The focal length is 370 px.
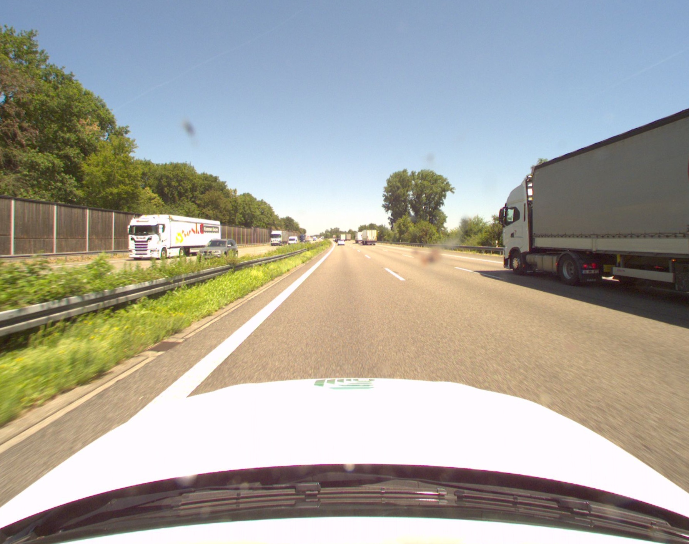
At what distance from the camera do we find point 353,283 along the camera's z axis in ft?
43.3

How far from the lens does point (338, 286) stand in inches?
495

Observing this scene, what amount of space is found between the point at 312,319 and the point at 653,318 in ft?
20.4

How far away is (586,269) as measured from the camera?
1116 centimetres

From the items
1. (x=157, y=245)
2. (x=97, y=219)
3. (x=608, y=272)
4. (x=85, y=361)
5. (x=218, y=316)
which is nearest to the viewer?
(x=85, y=361)

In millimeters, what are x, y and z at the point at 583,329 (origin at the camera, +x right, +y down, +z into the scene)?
(3831, 899, 6168)

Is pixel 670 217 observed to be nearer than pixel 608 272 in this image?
Yes

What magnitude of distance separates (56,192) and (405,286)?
41.4 metres

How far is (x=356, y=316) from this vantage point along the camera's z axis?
24.5ft

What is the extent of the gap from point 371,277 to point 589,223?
7.52 metres

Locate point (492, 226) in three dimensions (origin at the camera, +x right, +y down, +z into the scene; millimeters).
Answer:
(15484, -4745, 39098)

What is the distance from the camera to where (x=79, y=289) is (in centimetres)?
592

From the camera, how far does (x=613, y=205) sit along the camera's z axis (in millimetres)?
9741

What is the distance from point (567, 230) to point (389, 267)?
9506mm

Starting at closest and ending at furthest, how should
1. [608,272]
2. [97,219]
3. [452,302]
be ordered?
[452,302]
[608,272]
[97,219]

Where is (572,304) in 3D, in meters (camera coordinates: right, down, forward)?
(5.05, 0.69, 8.47)

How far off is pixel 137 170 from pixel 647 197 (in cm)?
4515

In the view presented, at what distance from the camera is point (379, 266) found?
831 inches

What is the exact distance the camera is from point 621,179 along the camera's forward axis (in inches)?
371

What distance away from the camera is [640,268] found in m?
9.95

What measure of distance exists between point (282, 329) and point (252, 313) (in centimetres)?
186

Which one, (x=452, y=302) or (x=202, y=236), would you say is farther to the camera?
(x=202, y=236)

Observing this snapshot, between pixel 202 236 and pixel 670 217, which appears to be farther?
pixel 202 236
